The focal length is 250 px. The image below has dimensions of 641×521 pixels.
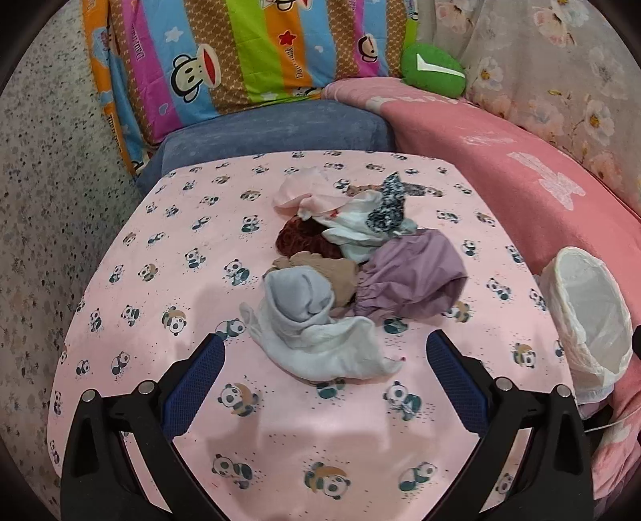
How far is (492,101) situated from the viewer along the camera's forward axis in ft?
2.55

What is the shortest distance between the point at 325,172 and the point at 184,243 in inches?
9.94

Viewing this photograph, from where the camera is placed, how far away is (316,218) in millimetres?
263

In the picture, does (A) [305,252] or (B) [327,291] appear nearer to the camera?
(B) [327,291]

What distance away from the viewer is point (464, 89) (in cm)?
87.8

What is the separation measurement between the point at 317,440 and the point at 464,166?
0.60 meters

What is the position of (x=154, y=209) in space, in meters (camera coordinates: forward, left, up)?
(0.369, 0.319, 0.100)

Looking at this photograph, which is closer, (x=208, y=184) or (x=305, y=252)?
(x=305, y=252)

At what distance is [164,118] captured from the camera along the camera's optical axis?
611 millimetres

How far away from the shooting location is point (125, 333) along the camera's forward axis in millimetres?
207

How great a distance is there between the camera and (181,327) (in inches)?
8.61

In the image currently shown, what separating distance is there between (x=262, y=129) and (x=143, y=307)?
0.58m

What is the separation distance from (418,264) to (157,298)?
282mm

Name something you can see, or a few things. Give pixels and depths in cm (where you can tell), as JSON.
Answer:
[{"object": "bin", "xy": [589, 320]}, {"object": "panda-print table", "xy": [167, 256], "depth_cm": 28.5}, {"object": "blue-grey seat", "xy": [280, 128], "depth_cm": 61.5}]

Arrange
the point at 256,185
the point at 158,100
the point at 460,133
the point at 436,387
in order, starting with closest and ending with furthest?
the point at 436,387 < the point at 256,185 < the point at 460,133 < the point at 158,100

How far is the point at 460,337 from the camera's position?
0.21 meters

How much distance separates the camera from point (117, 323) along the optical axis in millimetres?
214

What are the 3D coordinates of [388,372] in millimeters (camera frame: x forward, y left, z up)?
(171, -47, -83)
